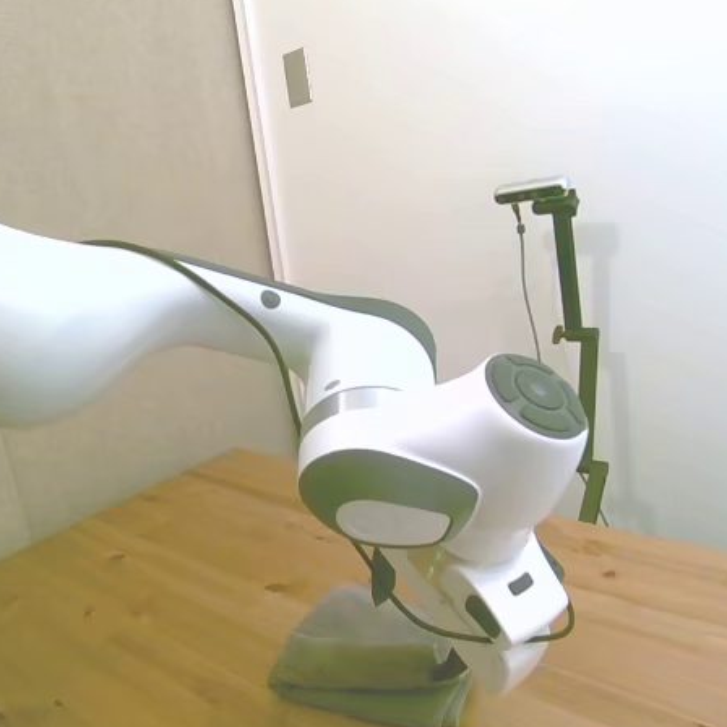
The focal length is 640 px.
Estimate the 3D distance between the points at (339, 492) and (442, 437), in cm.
6.8
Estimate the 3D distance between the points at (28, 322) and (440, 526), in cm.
25.8
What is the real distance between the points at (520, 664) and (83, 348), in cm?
36.1
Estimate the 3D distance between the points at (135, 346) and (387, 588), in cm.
36.4
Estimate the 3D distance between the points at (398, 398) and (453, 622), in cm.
22.5
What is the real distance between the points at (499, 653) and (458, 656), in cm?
7.4
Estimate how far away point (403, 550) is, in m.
0.543
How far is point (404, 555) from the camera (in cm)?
54.3
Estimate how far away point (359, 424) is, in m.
0.382
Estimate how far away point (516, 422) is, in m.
0.359
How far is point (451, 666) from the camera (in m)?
0.547
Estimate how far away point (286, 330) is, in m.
0.451
